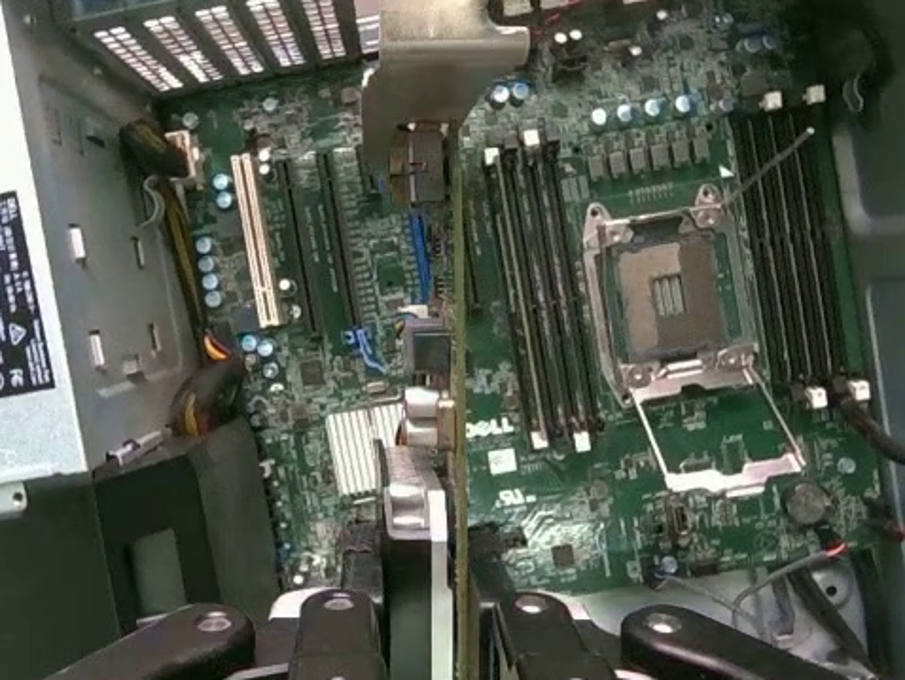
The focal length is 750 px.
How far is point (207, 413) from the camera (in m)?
0.323
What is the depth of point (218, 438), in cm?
31.2
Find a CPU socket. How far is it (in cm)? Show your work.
Location: (663, 271)
Endpoints: (655, 213), (683, 387)
Apparent size = sqrt((683 - 655)^2 + (387 - 213)^2) = 176 px
Real size ≈ 8.8 cm
Distance from the camera = focal length * real size / apparent size = 750 * 8.8 / 176 = 37.5 cm
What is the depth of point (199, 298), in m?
0.384
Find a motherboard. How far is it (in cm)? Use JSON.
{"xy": [663, 319], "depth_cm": 37.7}
